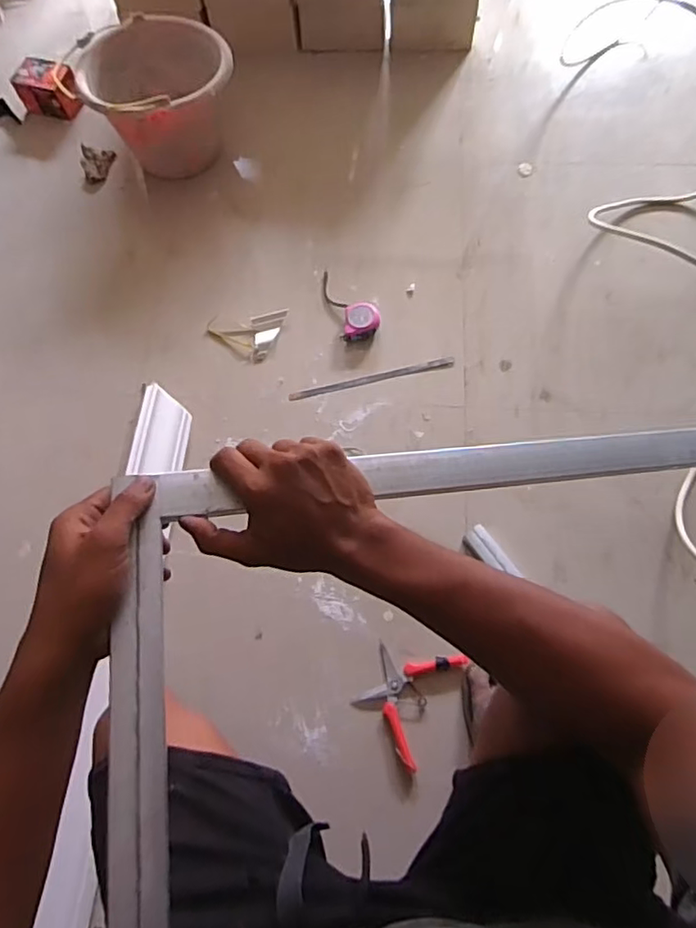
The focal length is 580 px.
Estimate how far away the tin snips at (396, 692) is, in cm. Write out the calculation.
Endpoints: (462, 654), (405, 770)
Physical size ≈ 18.8 cm
Size in pixels = √((462 - 405)² + (770 - 654)²) = 129 px
Distance from the camera = focal length × physical size / size in pixels = 580 × 18.8 / 129 = 84.5 cm
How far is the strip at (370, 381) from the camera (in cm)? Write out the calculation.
Endpoints: (288, 398), (454, 361)
Physical size ≈ 30.6 cm
Size in pixels = √((454 - 288)² + (398 - 361)²) = 170 px
Distance from the camera = focal length × physical size / size in pixels = 580 × 30.6 / 170 = 104.4 cm
